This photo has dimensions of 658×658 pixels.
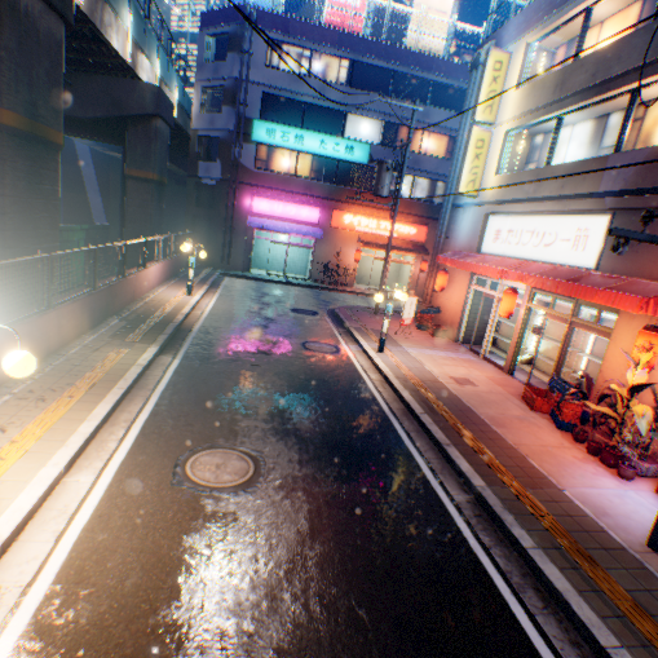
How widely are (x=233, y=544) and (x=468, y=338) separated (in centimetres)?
1467

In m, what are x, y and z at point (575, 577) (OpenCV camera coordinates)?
(3.11, 3.13, 5.12)

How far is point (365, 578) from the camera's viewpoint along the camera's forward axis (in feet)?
16.0

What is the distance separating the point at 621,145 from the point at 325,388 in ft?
35.2

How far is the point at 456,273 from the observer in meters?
18.0

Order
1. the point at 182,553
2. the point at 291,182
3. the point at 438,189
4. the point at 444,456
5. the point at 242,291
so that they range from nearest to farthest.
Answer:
the point at 182,553 < the point at 444,456 < the point at 242,291 < the point at 291,182 < the point at 438,189

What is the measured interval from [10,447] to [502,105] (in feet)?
60.2

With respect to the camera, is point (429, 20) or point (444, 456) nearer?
point (444, 456)

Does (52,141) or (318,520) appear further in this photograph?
(52,141)

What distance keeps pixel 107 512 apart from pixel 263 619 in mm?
2490

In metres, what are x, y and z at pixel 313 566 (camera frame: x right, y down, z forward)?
(-0.19, 2.85, 4.92)

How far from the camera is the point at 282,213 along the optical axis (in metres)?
28.3

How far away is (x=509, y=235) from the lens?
14899mm

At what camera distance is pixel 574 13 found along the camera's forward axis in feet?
42.1

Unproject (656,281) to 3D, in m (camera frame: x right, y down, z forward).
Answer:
(7.40, -1.08, 9.25)

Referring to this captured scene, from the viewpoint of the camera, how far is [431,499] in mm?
6618

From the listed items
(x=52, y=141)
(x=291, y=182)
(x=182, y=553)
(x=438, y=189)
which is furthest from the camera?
(x=438, y=189)

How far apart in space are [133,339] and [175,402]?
12.2 feet

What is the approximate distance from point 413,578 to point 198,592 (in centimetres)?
249

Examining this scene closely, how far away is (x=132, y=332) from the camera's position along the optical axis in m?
11.8

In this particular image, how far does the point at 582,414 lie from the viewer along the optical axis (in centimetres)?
858

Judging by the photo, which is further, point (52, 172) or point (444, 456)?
point (52, 172)

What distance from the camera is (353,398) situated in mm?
10241
